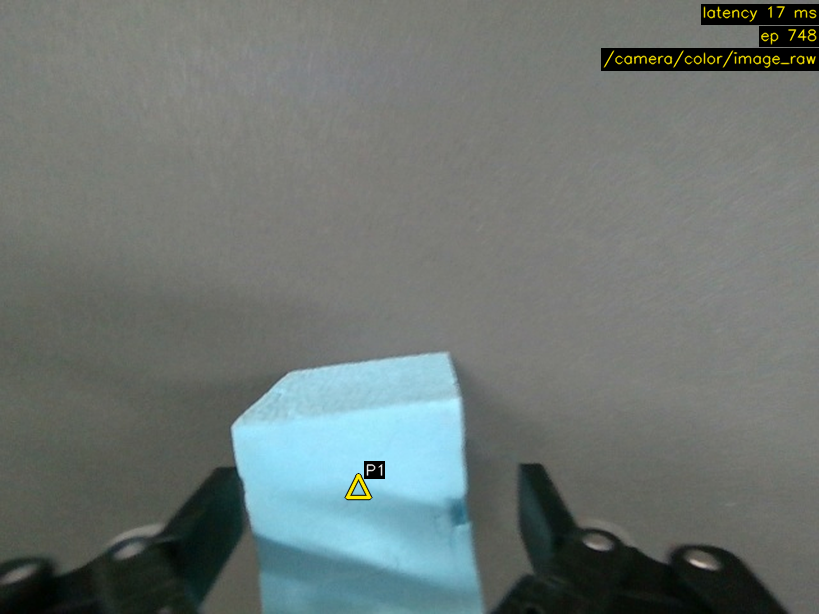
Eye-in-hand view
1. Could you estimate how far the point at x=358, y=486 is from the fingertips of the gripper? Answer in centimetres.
3.9 cm
